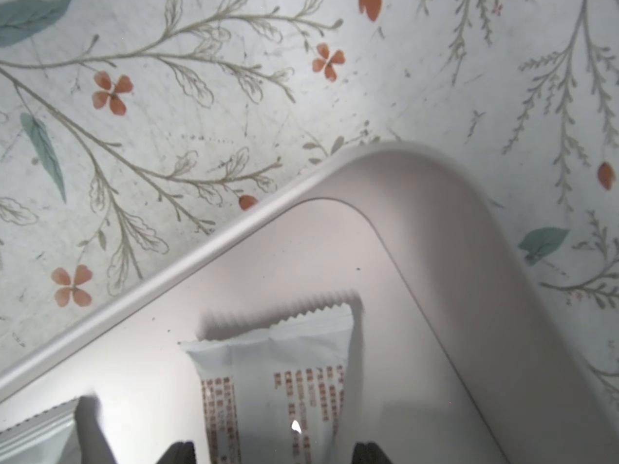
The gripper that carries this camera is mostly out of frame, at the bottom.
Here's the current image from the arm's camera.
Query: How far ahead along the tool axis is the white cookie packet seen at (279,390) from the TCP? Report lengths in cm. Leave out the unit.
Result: 1.3
